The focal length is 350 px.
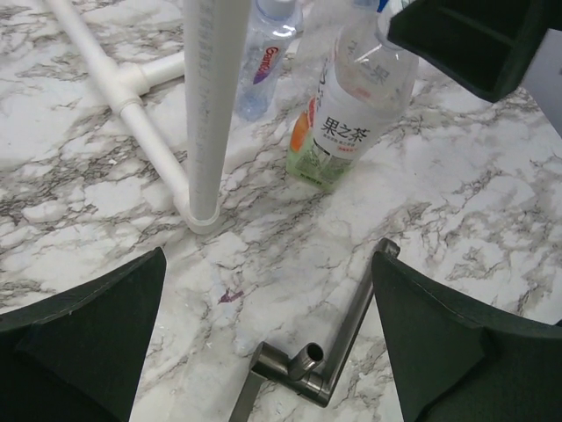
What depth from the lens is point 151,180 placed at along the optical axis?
0.385 meters

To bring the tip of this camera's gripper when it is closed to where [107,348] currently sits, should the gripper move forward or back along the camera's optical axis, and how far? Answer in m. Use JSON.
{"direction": "back", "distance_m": 0.049}

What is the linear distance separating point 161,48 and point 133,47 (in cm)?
3.4

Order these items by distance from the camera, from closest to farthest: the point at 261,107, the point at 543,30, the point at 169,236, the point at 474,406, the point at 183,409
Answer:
the point at 474,406, the point at 543,30, the point at 183,409, the point at 169,236, the point at 261,107

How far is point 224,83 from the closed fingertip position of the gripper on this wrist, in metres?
0.081

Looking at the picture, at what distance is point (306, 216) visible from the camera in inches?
16.23

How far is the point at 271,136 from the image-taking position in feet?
1.435

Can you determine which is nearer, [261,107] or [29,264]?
[29,264]

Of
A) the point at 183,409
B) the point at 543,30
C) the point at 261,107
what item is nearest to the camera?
the point at 543,30

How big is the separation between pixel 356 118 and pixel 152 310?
217 mm

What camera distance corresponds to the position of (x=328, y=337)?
373 millimetres

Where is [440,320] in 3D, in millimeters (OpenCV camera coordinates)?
(38, 26, 84)

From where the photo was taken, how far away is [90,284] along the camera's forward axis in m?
0.105

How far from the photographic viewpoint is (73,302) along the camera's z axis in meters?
0.089

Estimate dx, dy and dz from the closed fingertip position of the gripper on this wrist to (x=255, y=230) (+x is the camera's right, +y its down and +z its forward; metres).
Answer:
(-0.025, -0.001, 0.244)

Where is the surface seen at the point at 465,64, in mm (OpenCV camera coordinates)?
(87, -72, 163)

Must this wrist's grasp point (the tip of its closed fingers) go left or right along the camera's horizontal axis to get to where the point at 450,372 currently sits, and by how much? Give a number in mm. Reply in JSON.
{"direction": "right", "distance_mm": 46}

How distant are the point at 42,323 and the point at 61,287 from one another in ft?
1.016

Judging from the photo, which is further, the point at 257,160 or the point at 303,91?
the point at 303,91

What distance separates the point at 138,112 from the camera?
379mm

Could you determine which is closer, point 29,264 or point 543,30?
point 543,30

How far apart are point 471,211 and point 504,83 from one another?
1.191 ft

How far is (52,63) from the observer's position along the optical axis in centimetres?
40.5

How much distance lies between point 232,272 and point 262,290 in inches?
1.51

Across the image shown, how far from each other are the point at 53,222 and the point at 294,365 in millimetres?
281

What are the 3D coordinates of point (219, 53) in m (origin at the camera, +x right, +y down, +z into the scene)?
(-0.026, -0.064, 0.136)

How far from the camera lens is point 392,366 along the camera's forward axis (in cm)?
12.2
